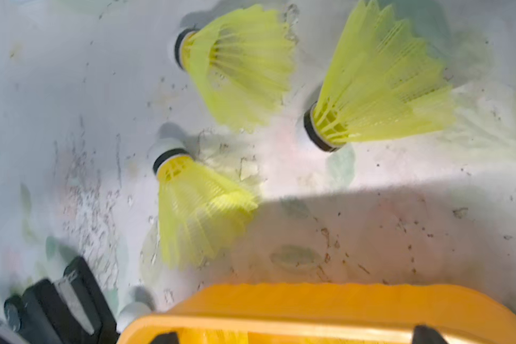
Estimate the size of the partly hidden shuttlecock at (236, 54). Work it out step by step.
Physical span ≈ 6.7 cm
Endpoints: (221, 16), (263, 124)
Apparent span = √((263 - 221)² + (124 - 16)²) = 116 px
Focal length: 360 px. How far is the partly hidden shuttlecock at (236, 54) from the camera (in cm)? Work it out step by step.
Distance from the camera = focal length · physical span / apparent span = 360 · 6.7 / 116 = 20.8 cm
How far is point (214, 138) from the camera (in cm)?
25.0
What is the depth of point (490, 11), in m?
0.169
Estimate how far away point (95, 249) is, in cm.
32.5
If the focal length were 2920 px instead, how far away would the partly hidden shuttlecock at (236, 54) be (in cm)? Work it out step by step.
Distance from the camera = focal length · physical span / apparent span = 2920 · 6.7 / 116 = 168.7 cm
